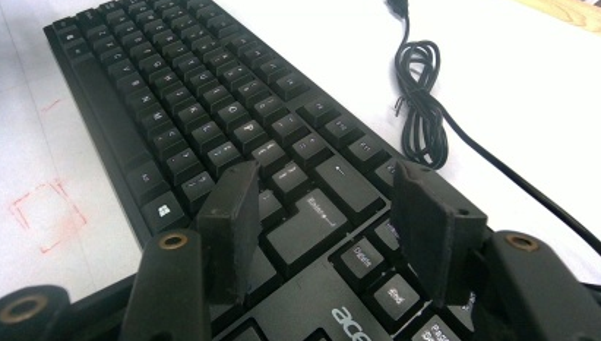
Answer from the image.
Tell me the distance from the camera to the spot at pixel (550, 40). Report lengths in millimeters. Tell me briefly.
Roughly 261 millimetres.
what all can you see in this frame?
A black Acer keyboard, a bundled black cable, red marks on a white surface, and the dark gripper fingers.
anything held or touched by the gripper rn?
Not holding anything; can't tell if it's touching.
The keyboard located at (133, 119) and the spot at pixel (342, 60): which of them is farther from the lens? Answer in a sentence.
The spot at pixel (342, 60) sits farther back.
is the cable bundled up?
Yes, it's coiled and tied.
